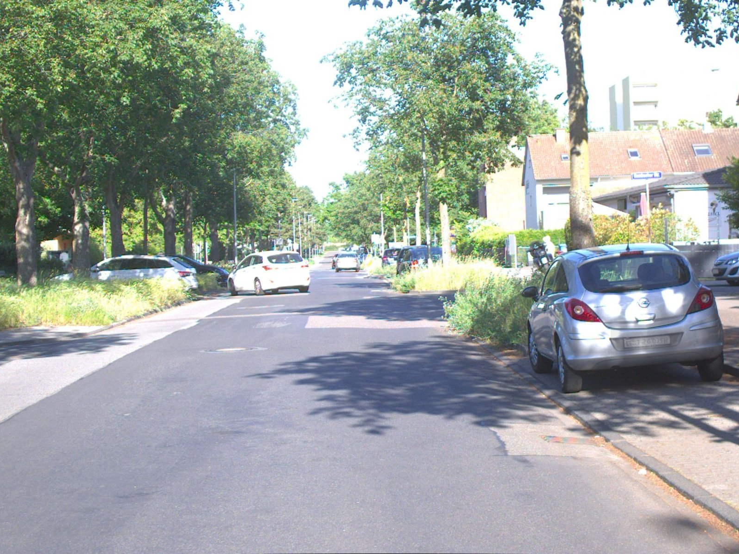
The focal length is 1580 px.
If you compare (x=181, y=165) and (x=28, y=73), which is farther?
(x=181, y=165)

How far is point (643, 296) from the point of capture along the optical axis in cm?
1602

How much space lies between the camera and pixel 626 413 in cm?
1452

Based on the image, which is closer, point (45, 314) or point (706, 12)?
point (706, 12)

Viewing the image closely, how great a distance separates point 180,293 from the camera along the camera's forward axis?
44.8 m

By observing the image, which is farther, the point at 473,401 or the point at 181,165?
the point at 181,165

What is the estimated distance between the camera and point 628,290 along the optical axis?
16.0m

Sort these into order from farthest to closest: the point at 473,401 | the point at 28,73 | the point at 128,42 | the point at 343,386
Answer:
the point at 128,42 → the point at 28,73 → the point at 343,386 → the point at 473,401

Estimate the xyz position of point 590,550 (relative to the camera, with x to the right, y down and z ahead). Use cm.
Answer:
(114, 140, 814)

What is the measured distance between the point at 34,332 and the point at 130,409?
50.6 feet

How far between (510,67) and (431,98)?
12.3 feet

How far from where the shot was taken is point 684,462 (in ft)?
37.2

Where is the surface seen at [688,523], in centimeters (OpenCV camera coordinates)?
(180, 138, 892)

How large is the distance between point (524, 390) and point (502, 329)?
5.62 m

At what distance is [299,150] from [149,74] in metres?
31.0

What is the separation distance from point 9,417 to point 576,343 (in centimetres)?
567

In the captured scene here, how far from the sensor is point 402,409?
49.1 feet

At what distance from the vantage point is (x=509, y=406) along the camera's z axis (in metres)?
15.1

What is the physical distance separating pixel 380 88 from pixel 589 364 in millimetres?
34655

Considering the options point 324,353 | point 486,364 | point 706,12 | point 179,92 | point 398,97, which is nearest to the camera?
point 486,364

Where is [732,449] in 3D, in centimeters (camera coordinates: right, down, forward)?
(276, 130, 1203)

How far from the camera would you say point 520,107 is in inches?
2086

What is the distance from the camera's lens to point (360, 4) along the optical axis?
80.2 ft
